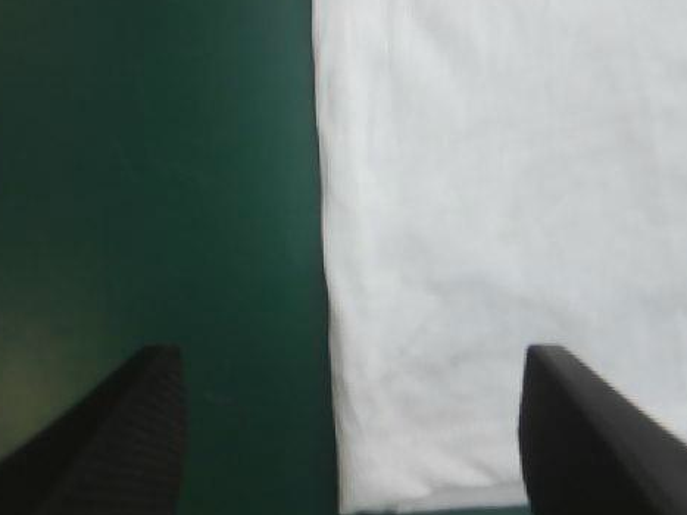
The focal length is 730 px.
(1) What is the depth value of the spot at pixel (x=296, y=180)?
(1) 25.7 cm (2) 12.6 cm
Solution: 1
(2) What is the depth value of the spot at pixel (x=522, y=252)?
(1) 5.8 cm (2) 12.1 cm (3) 25.4 cm
Solution: 3
(3) What is the depth value of the spot at pixel (x=455, y=356)?
(1) 54.7 cm (2) 25.3 cm
Solution: 2
(4) What is the depth value of the spot at pixel (x=33, y=428)?
(1) 118.5 cm (2) 54.6 cm (3) 25.2 cm (4) 256.8 cm
Solution: 3
(5) What is the depth value of the spot at pixel (x=620, y=411)?
(1) 4.3 cm (2) 14.1 cm (3) 6.4 cm (4) 9.5 cm
Solution: 4
(6) What is the depth value of the spot at pixel (x=393, y=439)?
(1) 117.9 cm (2) 25.2 cm (3) 54.5 cm
Solution: 2
(7) Please report the distance between the lens and the spot at pixel (x=174, y=495).
(1) 6.9 cm (2) 11.7 cm
Solution: 2
(8) What's the distance between the spot at pixel (x=393, y=439) and the spot at pixel (x=33, y=428)?
(1) 12.1 cm (2) 5.1 cm (3) 7.8 cm (4) 18.7 cm
Solution: 1
